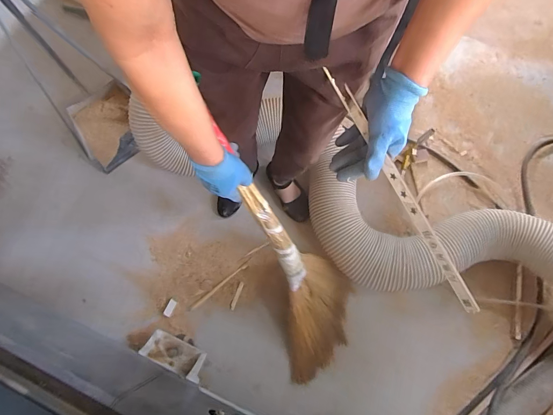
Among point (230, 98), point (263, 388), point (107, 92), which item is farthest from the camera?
point (107, 92)

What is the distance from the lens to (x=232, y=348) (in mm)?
1074

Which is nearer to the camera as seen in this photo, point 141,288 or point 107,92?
point 141,288

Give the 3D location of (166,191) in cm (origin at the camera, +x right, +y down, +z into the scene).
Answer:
(-43.7, -6.3, 123.4)

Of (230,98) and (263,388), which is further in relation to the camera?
(263,388)

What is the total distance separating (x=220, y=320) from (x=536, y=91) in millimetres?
1610

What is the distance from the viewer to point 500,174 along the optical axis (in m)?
1.298

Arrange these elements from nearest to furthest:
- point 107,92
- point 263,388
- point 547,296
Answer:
point 263,388, point 547,296, point 107,92

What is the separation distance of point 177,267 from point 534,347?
1211mm

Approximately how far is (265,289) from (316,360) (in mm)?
279

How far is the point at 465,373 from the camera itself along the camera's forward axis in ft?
3.501

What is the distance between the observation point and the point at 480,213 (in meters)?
1.140

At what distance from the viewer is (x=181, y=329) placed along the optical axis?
1060mm

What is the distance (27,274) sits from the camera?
1113 mm

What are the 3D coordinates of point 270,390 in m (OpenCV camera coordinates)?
(-0.023, 0.583, 1.019)

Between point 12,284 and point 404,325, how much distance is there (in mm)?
1386

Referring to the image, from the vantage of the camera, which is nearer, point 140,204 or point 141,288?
point 141,288

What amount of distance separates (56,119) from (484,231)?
5.642 feet

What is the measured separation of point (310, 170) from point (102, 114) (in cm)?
91.0

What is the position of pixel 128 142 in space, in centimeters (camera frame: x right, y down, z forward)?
(-62.2, -27.1, 129.9)

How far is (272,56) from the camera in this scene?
1.758 feet

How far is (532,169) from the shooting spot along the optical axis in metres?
1.302

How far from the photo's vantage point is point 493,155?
133.5cm
